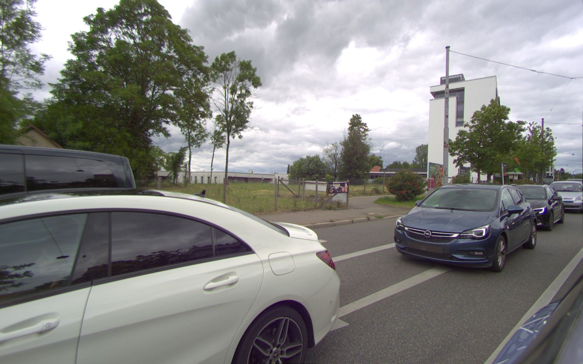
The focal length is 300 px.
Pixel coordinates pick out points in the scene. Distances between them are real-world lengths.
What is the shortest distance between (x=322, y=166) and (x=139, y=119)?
120ft

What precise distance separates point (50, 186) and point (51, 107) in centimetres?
2450

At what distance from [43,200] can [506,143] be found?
30834 millimetres

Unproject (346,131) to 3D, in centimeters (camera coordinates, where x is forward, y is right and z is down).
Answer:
(6127, 1195, -921)

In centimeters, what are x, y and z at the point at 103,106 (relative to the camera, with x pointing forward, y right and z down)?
(2251, -1372, -515)

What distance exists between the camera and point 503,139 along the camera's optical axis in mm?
25303

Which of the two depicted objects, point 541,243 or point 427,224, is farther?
point 541,243

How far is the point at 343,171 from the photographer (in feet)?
195

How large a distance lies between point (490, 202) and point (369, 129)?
208ft

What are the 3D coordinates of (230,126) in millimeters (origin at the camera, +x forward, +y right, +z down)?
(32044, -6032, -5295)

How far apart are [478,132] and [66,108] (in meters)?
32.1

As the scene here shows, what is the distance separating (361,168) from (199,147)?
3311 centimetres

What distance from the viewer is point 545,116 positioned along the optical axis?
46.6 metres

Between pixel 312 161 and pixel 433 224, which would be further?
pixel 312 161

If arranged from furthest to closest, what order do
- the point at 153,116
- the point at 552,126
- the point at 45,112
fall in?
the point at 552,126 > the point at 153,116 > the point at 45,112

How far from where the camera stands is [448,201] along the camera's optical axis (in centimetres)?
711

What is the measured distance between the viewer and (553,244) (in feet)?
23.3

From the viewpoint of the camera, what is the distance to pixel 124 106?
22324 mm

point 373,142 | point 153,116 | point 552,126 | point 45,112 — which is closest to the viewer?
point 45,112

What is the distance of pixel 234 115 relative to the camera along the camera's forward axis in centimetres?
3391

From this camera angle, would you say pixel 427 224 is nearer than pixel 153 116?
Yes

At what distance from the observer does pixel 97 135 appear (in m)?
20.9

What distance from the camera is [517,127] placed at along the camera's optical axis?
2580 centimetres
